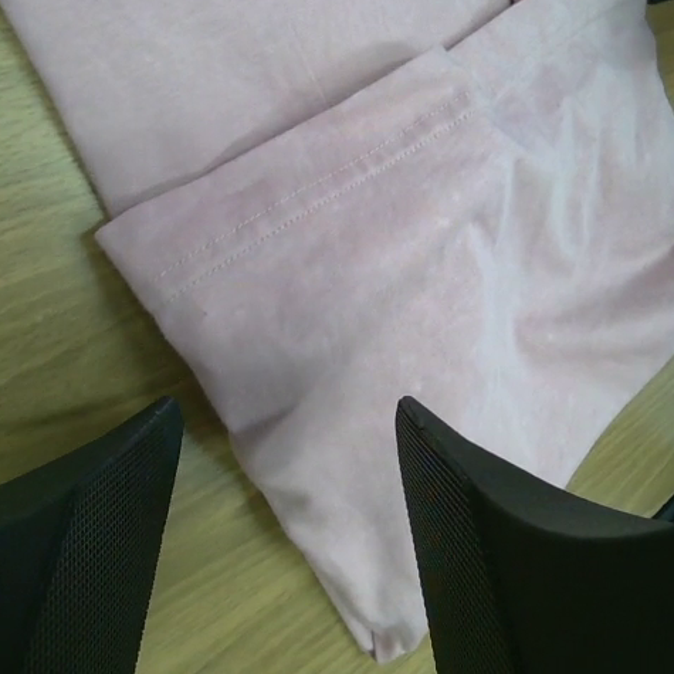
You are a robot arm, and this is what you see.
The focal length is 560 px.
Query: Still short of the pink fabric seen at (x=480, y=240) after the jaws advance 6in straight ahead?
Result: No.
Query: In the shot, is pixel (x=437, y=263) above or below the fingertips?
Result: In the shot, pixel (x=437, y=263) is above the fingertips.
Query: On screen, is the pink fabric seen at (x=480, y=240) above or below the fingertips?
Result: The pink fabric seen at (x=480, y=240) appears above the fingertips in the shot.
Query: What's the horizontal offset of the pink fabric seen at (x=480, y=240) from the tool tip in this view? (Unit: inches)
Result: From here, 2.6in right.
